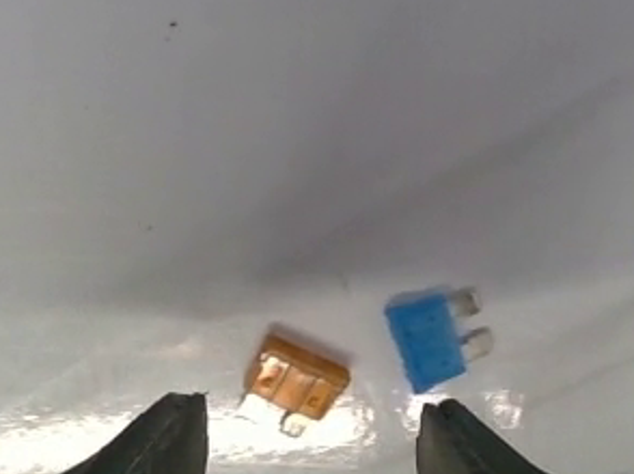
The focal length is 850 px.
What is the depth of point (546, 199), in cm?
16.0
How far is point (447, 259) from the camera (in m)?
0.164
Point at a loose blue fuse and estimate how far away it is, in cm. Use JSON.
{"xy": [430, 337], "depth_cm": 16.9}
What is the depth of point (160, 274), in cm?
16.1
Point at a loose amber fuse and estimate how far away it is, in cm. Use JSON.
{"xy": [296, 375], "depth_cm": 17.1}
